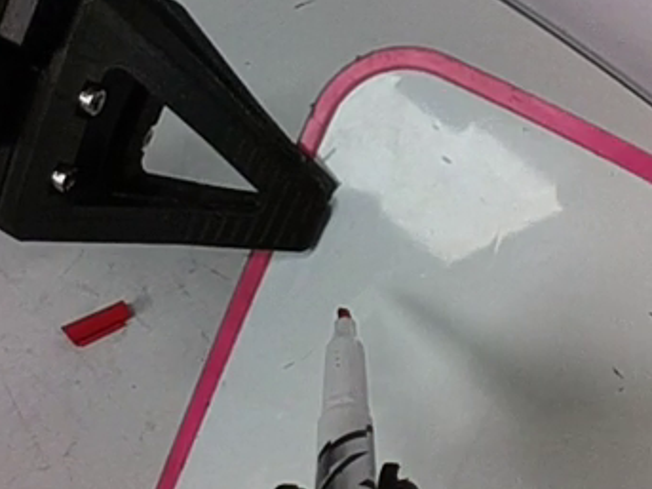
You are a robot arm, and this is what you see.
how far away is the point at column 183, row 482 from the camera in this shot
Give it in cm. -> Seen from the camera, the point at column 183, row 482 lies at a depth of 19.8 cm.
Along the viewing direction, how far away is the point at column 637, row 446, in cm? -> The point at column 637, row 446 sits 14.3 cm from the camera.
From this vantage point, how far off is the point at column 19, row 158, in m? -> Seen from the camera, the point at column 19, row 158 lies at a depth of 0.148 m.
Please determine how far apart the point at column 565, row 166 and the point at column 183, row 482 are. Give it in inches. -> The real-world distance between the point at column 565, row 166 and the point at column 183, row 482 is approximately 5.8 in.
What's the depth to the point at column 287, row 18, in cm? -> The distance between the lens and the point at column 287, row 18 is 59.2 cm.
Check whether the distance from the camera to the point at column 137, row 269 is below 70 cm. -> Yes
